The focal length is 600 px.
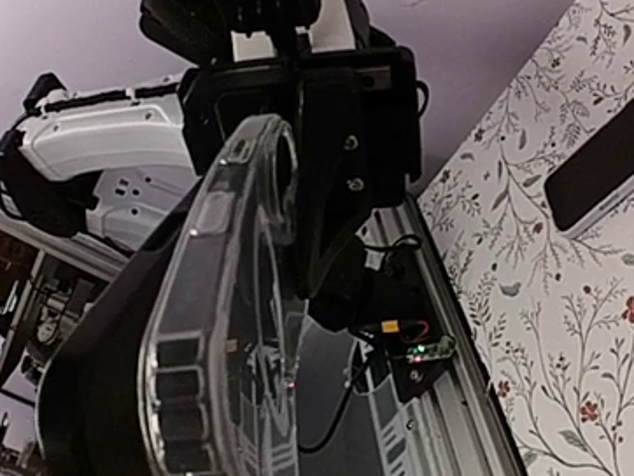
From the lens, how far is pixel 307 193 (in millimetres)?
199

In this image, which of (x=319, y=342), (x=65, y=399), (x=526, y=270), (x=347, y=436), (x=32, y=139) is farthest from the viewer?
(x=319, y=342)

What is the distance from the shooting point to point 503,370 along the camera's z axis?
0.462 meters

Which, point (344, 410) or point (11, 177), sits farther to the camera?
point (344, 410)

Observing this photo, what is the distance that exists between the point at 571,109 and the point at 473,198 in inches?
5.61

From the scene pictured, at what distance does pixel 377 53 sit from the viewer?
0.759 ft

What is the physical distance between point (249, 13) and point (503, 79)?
0.585 m

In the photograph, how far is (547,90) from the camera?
0.570m

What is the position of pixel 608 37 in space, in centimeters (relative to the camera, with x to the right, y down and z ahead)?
(28.2, -19.5, 51.0)

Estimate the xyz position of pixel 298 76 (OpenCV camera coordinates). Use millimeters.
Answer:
(-8, -64, 229)

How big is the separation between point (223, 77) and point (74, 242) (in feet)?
1.974

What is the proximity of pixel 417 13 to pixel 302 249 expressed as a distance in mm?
551

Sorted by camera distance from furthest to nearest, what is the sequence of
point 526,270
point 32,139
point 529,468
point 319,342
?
point 319,342 → point 526,270 → point 32,139 → point 529,468

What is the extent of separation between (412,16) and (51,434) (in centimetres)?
66.9

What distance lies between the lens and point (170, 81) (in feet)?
1.345

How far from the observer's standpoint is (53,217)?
1.608 feet

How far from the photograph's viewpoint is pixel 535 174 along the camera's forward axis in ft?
1.750

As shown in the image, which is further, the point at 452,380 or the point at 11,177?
the point at 452,380

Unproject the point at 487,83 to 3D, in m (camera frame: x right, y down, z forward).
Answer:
(0.212, -0.194, 0.709)

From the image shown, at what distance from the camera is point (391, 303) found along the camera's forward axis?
1.921 feet

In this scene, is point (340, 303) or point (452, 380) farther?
point (340, 303)

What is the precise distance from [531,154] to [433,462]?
0.303 meters

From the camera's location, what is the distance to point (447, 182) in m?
0.670
